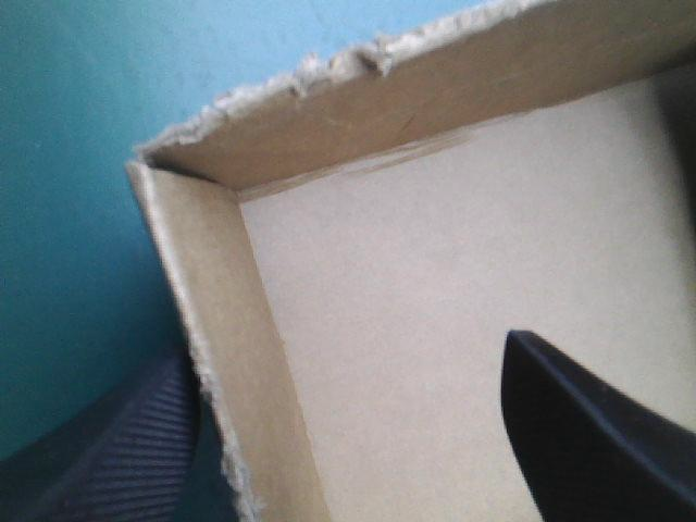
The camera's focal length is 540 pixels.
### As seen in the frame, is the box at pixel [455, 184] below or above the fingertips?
The box at pixel [455, 184] appears above the fingertips in the frame.

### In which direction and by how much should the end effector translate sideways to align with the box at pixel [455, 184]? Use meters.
0.043 meters right, more or less.

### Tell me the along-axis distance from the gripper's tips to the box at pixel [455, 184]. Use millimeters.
101 millimeters from the fingertips.

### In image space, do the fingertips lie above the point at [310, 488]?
Yes.

